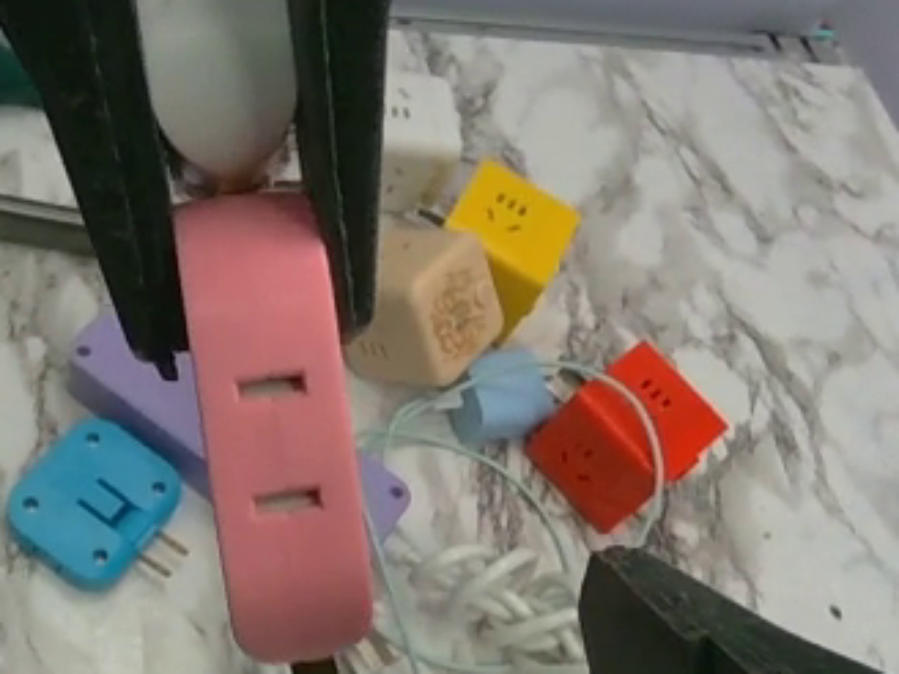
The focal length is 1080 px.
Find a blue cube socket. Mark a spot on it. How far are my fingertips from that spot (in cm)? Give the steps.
Where the fingertips would meet: at (281, 573), depth ~ 14.9 cm
Blue cube socket: at (94, 500), depth ~ 44.9 cm
Forward = object depth - fingertip depth = 44.9 - 14.9 = 30.0 cm
Right of the fingertips ~ -9.0 cm
Down from the fingertips ~ 0.9 cm
Distance = sqrt(forward**2 + right**2 + down**2) = sqrt(30.0**2 + (-9.0)**2 + 0.9**2) = 31.3 cm
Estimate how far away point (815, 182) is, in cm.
71.5
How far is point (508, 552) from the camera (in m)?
0.48
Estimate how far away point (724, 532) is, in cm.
55.2
